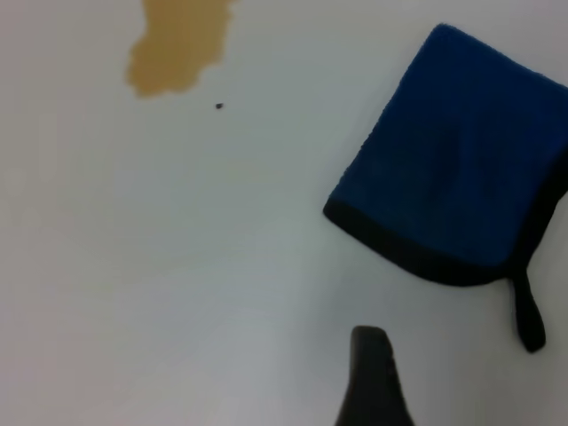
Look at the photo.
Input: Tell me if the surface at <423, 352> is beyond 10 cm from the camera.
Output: yep
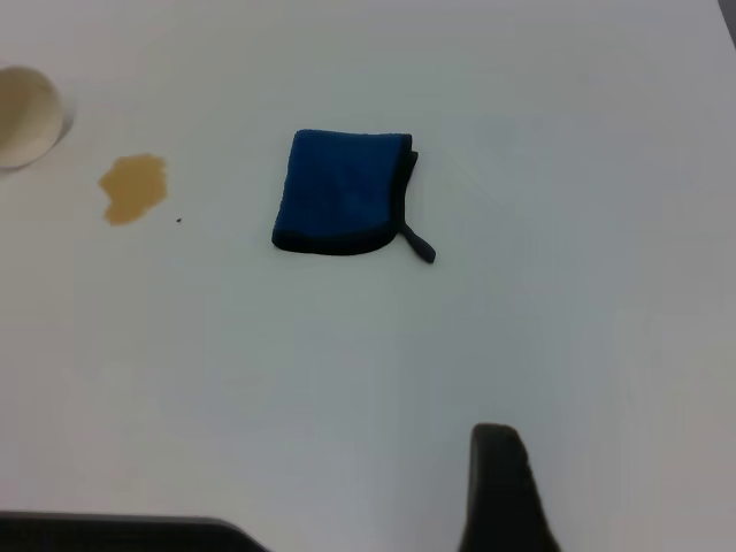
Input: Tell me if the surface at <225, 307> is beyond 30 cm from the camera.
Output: yep
